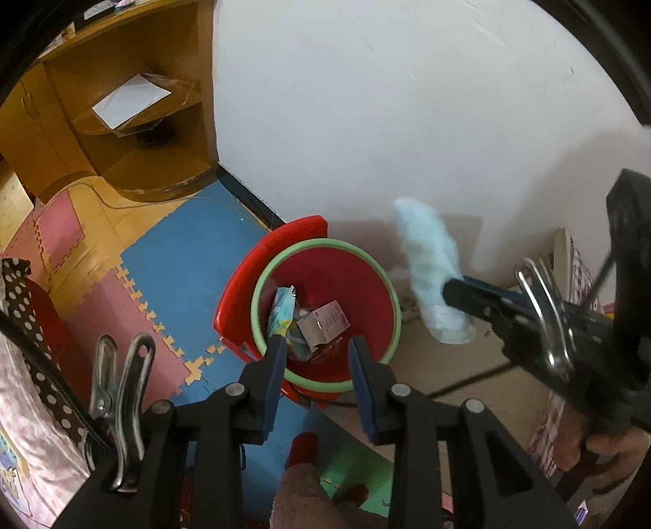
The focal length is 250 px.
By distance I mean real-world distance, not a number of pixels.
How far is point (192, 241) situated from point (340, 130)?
681 mm

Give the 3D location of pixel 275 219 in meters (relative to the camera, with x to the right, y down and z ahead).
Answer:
(-0.137, -0.206, 0.843)

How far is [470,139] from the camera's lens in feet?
0.853

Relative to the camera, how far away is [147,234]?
0.812 metres

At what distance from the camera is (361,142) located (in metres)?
0.402

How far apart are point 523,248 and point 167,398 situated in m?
1.031

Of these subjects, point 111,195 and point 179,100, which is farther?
point 111,195

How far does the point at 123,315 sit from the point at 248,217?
2.029ft

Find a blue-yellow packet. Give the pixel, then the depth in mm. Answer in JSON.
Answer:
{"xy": [283, 313], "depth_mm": 432}

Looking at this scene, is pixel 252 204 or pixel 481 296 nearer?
pixel 481 296

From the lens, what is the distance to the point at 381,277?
0.421 meters

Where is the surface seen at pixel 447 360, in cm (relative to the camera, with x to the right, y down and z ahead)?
(23.1, 14.3, 37.4)

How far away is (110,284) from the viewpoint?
2.368 feet

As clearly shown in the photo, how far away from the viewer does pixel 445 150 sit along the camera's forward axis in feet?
0.996

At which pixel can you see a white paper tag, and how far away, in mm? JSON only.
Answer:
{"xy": [326, 326], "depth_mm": 526}

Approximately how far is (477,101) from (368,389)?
35.6 cm

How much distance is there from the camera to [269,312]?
44.8 centimetres

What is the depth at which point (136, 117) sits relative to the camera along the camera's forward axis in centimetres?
46.3

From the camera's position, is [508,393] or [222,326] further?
[222,326]

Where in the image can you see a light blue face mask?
(431,277)

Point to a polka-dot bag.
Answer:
(25, 293)
